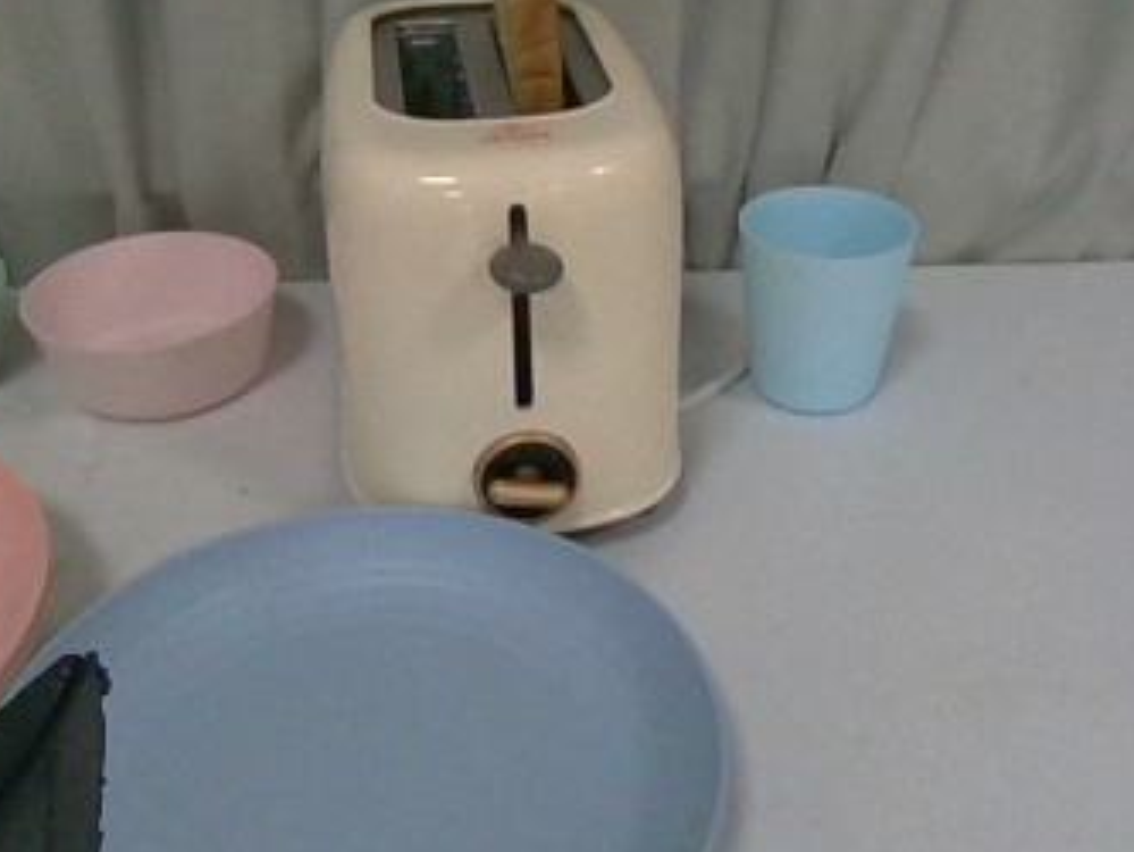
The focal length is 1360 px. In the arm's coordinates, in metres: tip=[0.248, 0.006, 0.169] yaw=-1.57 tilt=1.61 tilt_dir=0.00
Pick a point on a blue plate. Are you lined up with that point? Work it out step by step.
Blue plate: at (376, 785)
Where the gripper would land if it went straight down: below the picture
Gap right in the picture ≈ -0.053 m
Gap up in the picture ≈ 0.237 m
Picture right, in the arm's axes = (cos(yaw), sin(yaw)) = (cos(-1.57), sin(-1.57)) = (0.001, -1.000)
Picture up, in the arm's axes = (-sin(yaw), cos(yaw)) = (1.000, 0.001)
Move = gap right × picture right + gap up × picture up = -0.053 × (0.001, -1.000) + 0.237 × (1.000, 0.001) = (0.237, 0.053) m
Goal = tip + move = (0.248, 0.006) + (0.237, 0.053) = (0.485, 0.059) m
Length of the move = √(0.237² + 0.053²) = 0.243 m
Lined up (within 0.02 m)? 0.243 ≥ 0.02, so no
